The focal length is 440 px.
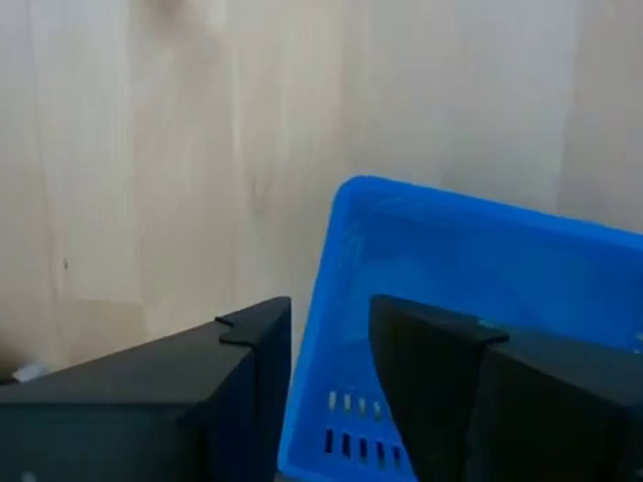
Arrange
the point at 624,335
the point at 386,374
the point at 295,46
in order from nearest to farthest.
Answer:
the point at 386,374, the point at 295,46, the point at 624,335

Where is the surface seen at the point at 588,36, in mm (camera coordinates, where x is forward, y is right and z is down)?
(205, 120, -92)

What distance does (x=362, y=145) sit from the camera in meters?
0.21

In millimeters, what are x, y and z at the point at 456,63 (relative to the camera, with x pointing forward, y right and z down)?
(205, 61, -82)

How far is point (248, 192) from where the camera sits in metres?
0.21

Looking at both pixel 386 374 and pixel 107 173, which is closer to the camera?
pixel 386 374

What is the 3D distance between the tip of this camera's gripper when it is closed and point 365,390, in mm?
132

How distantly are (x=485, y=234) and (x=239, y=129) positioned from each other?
13.0 centimetres

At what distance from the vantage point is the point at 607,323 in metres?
0.23

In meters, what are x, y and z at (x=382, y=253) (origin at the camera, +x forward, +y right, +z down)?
(0.218, 0.030, 0.006)

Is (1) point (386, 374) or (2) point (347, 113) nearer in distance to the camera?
(1) point (386, 374)

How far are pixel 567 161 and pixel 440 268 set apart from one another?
0.08 m

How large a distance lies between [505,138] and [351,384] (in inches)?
5.64

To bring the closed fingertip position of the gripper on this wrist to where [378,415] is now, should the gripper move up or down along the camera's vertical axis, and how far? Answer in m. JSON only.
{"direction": "down", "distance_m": 0.067}

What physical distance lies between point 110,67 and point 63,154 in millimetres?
49

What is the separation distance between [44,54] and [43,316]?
13.3 cm

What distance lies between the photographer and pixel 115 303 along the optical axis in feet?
0.72

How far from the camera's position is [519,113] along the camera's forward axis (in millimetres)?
210

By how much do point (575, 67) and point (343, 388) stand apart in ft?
0.62

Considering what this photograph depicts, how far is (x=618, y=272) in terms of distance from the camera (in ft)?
0.72

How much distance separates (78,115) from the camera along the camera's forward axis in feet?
0.66

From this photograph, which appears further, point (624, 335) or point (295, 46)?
point (624, 335)

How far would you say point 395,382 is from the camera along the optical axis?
9.0 cm

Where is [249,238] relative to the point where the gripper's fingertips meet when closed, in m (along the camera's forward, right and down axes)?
(0.107, -0.037, -0.021)

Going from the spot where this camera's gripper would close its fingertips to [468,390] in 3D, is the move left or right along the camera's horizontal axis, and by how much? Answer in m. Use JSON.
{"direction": "right", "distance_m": 0.020}

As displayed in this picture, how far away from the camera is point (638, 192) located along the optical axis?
220mm

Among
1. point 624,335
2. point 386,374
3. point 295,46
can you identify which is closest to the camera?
point 386,374
